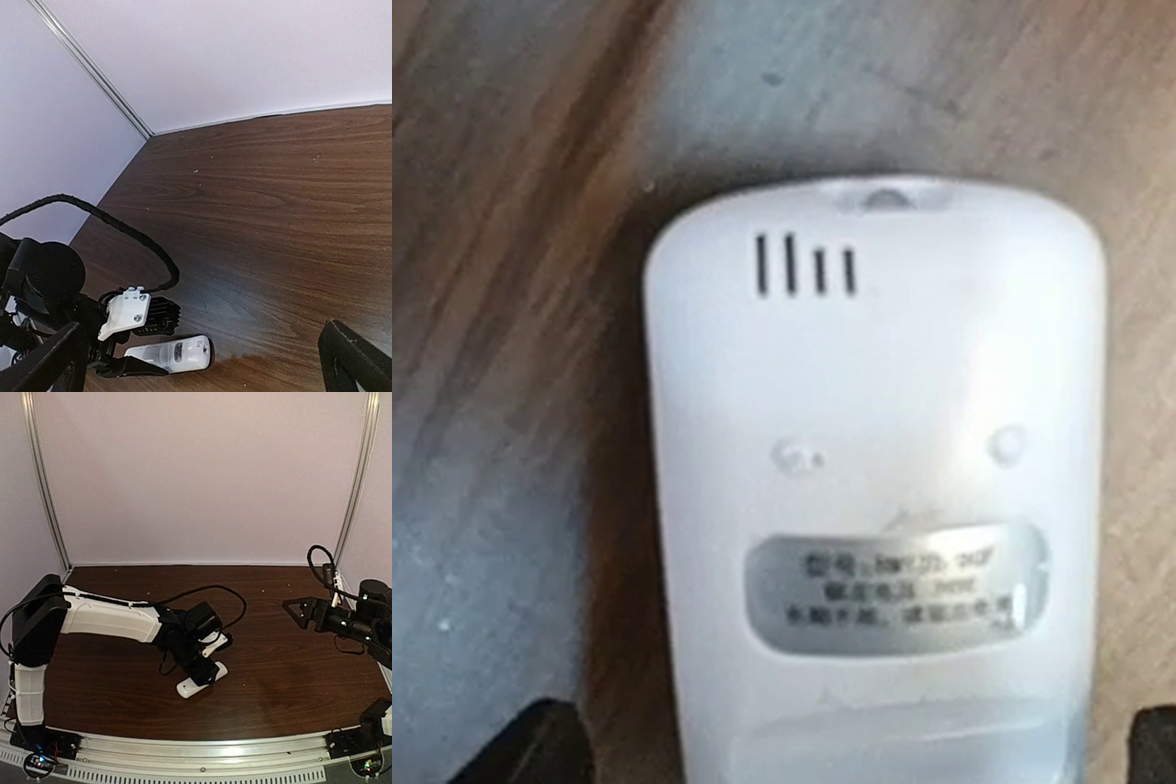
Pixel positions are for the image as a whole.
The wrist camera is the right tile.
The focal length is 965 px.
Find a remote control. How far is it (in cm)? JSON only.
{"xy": [873, 487], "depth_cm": 8.1}
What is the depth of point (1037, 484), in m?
0.08
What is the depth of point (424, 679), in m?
0.10
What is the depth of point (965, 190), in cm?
8.8
